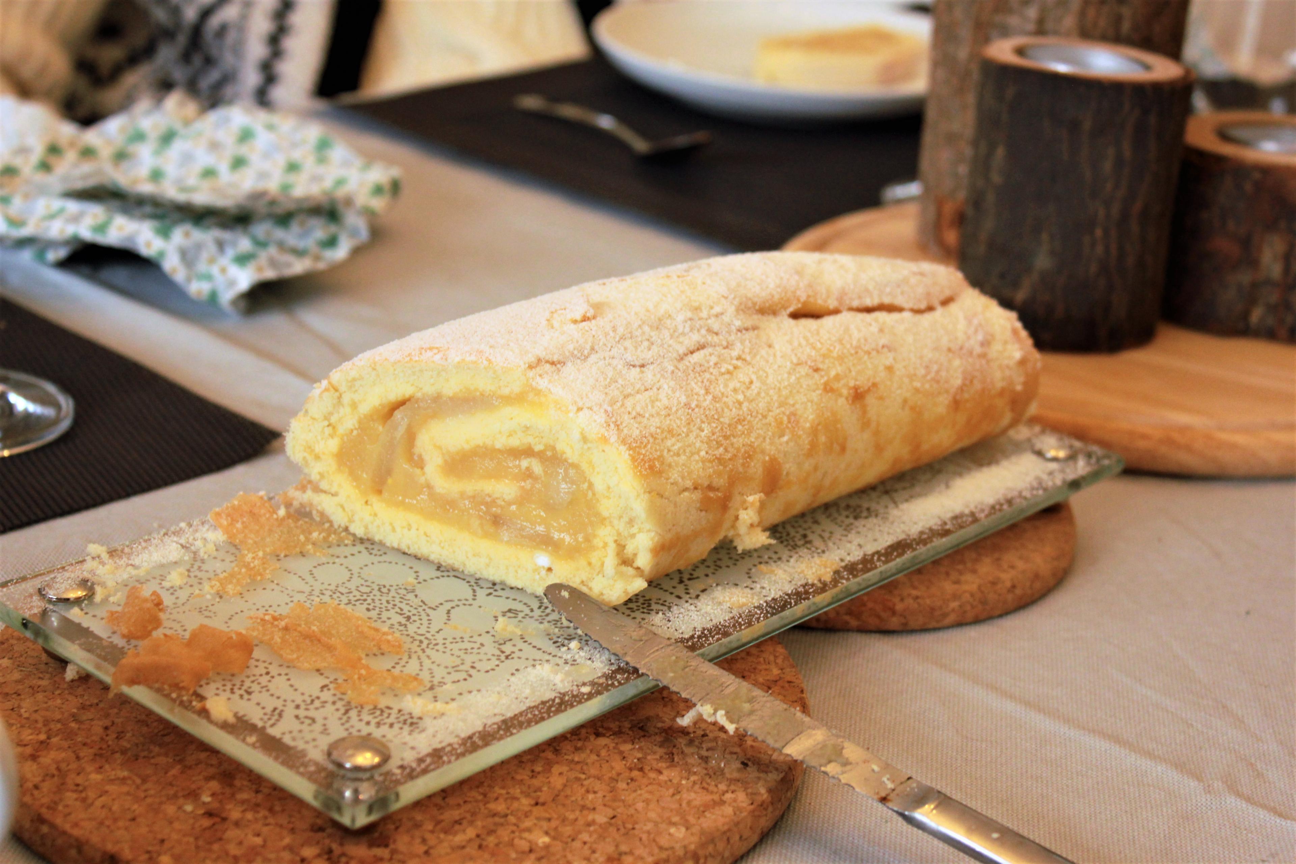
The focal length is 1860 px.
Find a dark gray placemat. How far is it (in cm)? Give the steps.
Position in the image: (682, 194)
Endpoints: (351, 105), (911, 175)
Span in the image = √((911 − 351)² + (175 − 105)²) = 564 px
Real span ≈ 28.4 cm
Depth = focal length × real span ÷ span in the image = 1860 × 28.4 ÷ 564 = 93.7 cm
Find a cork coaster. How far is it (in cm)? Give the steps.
Position in the image: (968, 579)
Endpoints: (805, 626), (1075, 540)
Span in the image = √((1075 − 805)² + (626 − 540)²) = 283 px
Real span ≈ 8.8 cm
Depth = focal length × real span ÷ span in the image = 1860 × 8.8 ÷ 283 = 57.8 cm
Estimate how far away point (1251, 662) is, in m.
0.560
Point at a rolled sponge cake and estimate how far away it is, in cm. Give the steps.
Position in the image: (656, 413)
Endpoints: (308, 476), (1029, 341)
Span in the image = √((1029 − 308)² + (476 − 341)²) = 734 px
Real span ≈ 21.7 cm
Depth = focal length × real span ÷ span in the image = 1860 × 21.7 ÷ 734 = 55.0 cm
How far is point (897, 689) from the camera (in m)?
0.544
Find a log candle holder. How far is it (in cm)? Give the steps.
Position in the image: (1073, 187)
Endpoints: (1071, 350), (1076, 39)
Span in the image = √((1076 − 1071)² + (350 − 39)²) = 311 px
Real span ≈ 11.8 cm
Depth = focal length × real span ÷ span in the image = 1860 × 11.8 ÷ 311 = 70.6 cm
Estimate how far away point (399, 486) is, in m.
0.553
